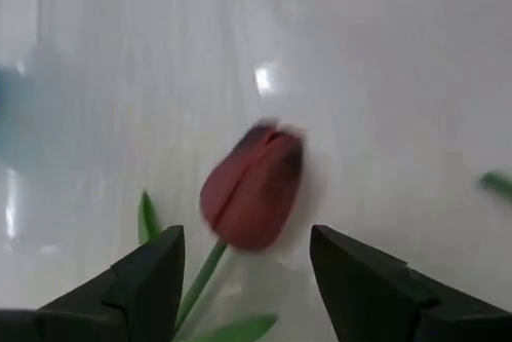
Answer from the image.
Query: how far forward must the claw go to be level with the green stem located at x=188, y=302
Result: 0.023 meters.
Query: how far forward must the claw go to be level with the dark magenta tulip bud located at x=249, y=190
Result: 0.009 meters.
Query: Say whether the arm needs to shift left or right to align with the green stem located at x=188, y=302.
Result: Left.
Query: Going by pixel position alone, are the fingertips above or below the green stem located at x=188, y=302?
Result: Above.
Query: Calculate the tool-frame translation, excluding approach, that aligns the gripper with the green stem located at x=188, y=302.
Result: 0.024 meters left, then 0.041 meters down.
